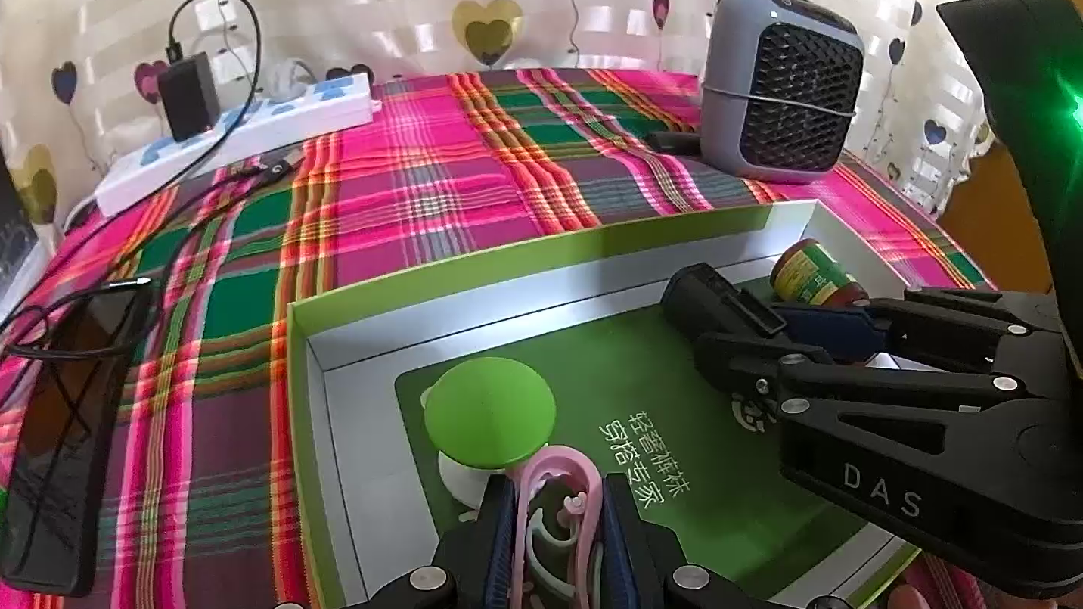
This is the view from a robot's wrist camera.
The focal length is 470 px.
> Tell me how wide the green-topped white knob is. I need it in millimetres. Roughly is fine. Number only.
33
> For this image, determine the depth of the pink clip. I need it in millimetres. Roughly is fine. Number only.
118
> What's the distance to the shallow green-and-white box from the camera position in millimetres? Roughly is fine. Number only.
134
